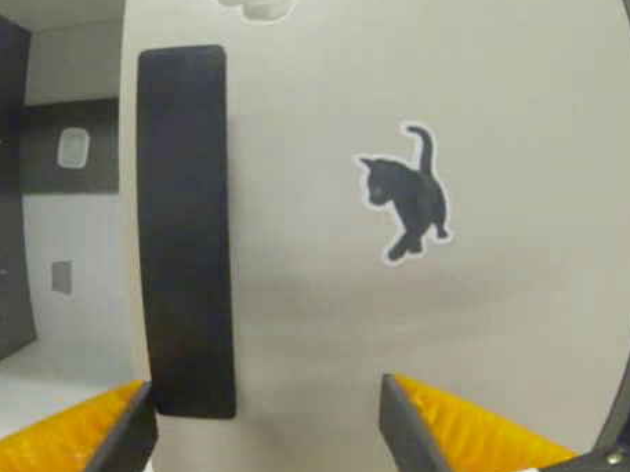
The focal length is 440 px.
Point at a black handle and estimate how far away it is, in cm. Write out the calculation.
Pixel: (188, 233)
Edge pixels: (139, 235), (230, 232)
Apparent span = √((230 - 139)² + (235 - 232)²) = 91 px
Actual span ≈ 2.8 cm
Distance from the camera = focal length × actual span / apparent span = 440 × 2.8 / 91 = 13.5 cm
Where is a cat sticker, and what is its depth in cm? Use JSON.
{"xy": [409, 209], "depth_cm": 16.4}
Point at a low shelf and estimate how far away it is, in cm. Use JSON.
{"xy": [7, 399], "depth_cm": 31.6}
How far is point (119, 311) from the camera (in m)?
0.481
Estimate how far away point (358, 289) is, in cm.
16.6
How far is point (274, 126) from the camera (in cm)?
16.4
